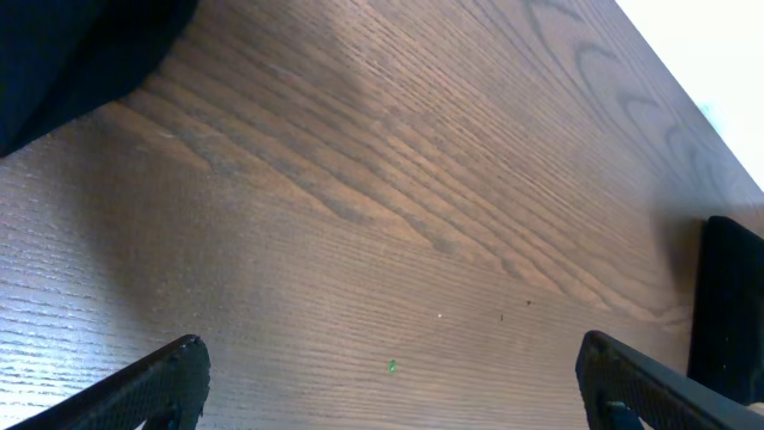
In the gripper's frame, the black fabric at pixel (110, 31) sits relative to its pointing line, up or down, at 3 inches up.
Only counting the approach direction, the black fabric at pixel (110, 31) is forward of the fingertip plane by 4 inches.
The sideways correction needed to align the end effector with the black fabric at pixel (110, 31) is 4 inches to the left.
